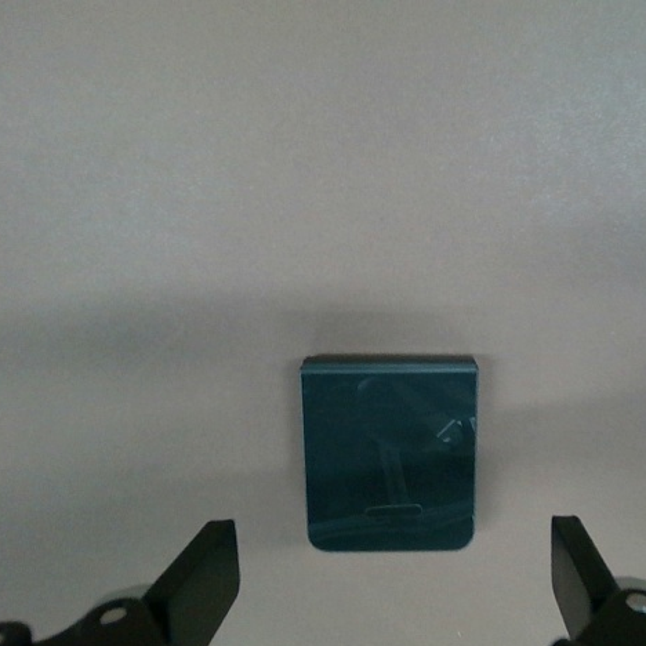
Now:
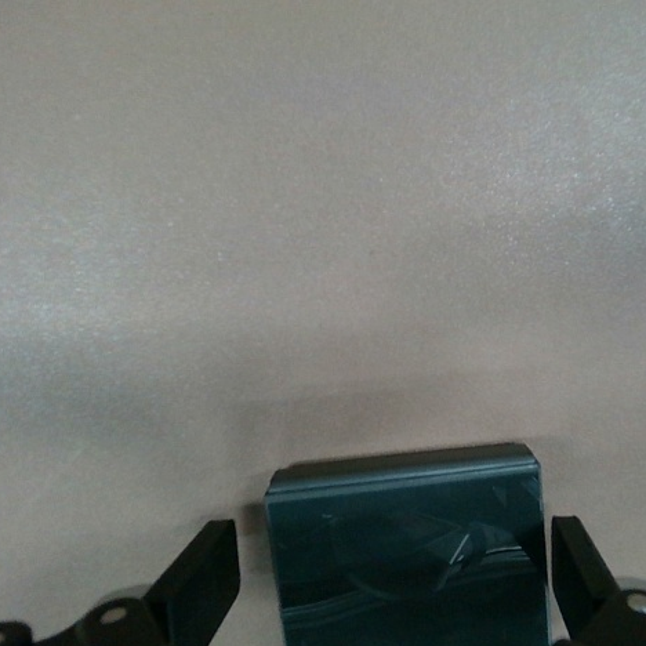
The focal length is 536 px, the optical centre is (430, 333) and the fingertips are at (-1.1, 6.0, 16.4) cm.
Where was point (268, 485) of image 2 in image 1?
[301, 364]
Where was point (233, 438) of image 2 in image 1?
[280, 333]
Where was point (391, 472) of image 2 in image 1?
[383, 364]
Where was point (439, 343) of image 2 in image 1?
[423, 284]
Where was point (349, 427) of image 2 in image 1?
[357, 333]
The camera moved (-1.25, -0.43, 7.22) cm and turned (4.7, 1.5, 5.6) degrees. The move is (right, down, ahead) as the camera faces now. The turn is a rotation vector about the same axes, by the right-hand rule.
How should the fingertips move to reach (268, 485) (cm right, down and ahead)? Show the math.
In image 1: (301, 364)
Lens distortion: small
Corrected for the turn = (301, 364) rotated by (-4.7, -1.5, -5.6) degrees = (291, 422)
Shift in y = 422 − 485 = -63 px
Pixels from centre = 422 − 333 = 89 px
Depth = (focal length × move down − pixels from centre × move ahead) ÷ shift = (536 × (-0.43) − 89 × 7.22) ÷ (-63) = (-230.48 − 642.58) ÷ (-63) = -873.06 ÷ (-63) = 13.9 cm
Right of the camera = (x − centre x) × depth ÷ focal length = (268 − 430) × 13.9 ÷ 536 = -4.2 cm
Down from the camera = (y − centre y) × depth ÷ focal length = (485 − 333) × 13.9 ÷ 536 = 3.9 cm
Offset = (right, down, depth) − fingertips = (-4.2, 3.9, 13.9) − (-1.1, 6.0, 16.4) = (-3.1, -2.1, -2.5) cm
Between the fingers? no
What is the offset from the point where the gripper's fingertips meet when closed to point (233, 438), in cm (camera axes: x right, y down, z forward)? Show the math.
In image 1: (280, 333)
Lens distortion: small
Corrected for the turn = (280, 333) rotated by (-4.7, -1.5, -5.6) degrees = (267, 393)
Shift in y = 393 − 438 = -45 px
Pixels from centre = 393 − 333 = 60 px
Depth = (focal length × move down − pixels from centre × move ahead) ÷ shift = (536 × (-0.43) − 60 × 7.22) ÷ (-45) = (-230.48 − 433.2) ÷ (-45) = -663.68 ÷ (-45) = 14.7 cm
Right of the camera = (x − centre x) × depth ÷ focal length = (233 − 430) × 14.7 ÷ 536 = -5.4 cm
Down from the camera = (y − centre y) × depth ÷ focal length = (438 − 333) × 14.7 ÷ 536 = 2.9 cm
Offset = (right, down, depth) − fingertips = (-5.4, 2.9, 14.7) − (-1.1, 6.0, 16.4) = (-4.3, -3.1, -1.7) cm
Between the fingers? no
